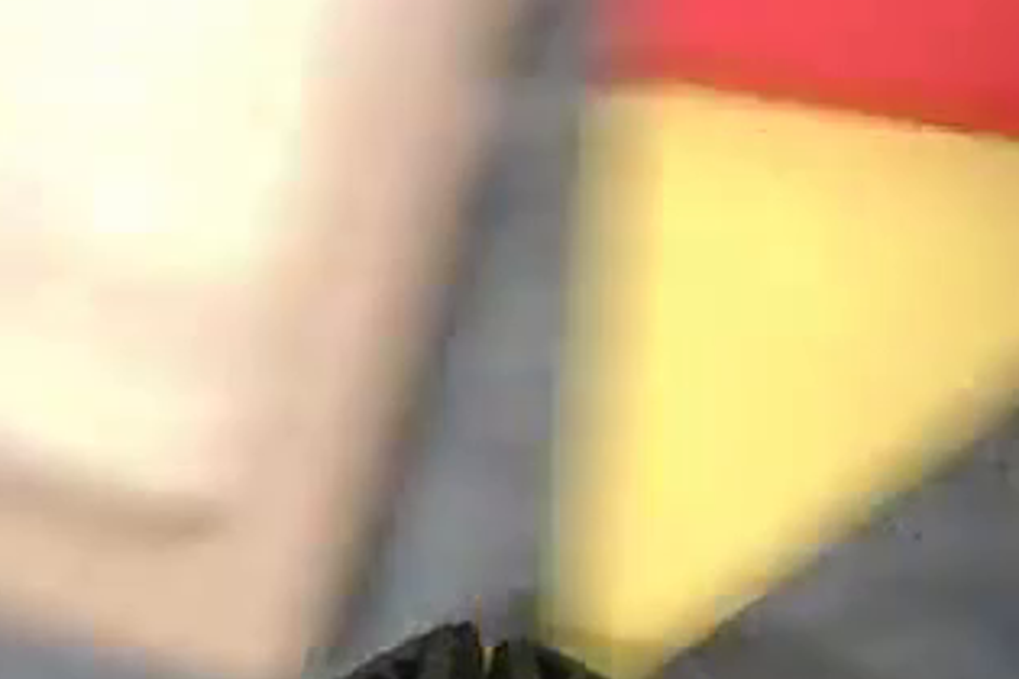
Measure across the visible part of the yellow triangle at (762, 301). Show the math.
Actual size ~ 5.2 cm
Endpoints: (612, 98), (903, 490)
Size in pixels = sqrt((903 - 612)**2 + (490 - 98)**2) = 488 px
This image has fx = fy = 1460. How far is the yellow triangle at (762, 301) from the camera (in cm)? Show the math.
Depth = focal length * actual size / size in pixels = 1460 * 5.2 / 488 = 15.6 cm
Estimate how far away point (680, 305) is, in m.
0.16
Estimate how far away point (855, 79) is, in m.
0.15
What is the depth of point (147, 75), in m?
0.16
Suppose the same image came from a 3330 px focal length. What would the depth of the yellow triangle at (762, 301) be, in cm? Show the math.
Depth = focal length * actual size / size in pixels = 3330 * 5.2 / 488 = 35.5 cm
